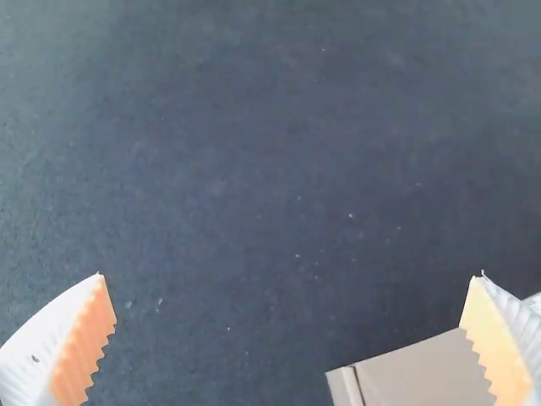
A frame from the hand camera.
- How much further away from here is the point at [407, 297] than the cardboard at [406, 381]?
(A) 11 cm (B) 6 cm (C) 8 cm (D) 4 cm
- A
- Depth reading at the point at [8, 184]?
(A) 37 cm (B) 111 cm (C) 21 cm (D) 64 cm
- A
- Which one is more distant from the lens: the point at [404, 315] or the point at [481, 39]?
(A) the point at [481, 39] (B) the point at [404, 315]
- A
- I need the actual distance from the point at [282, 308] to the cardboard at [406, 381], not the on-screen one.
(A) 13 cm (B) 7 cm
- A
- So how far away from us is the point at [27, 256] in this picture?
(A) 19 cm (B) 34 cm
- B
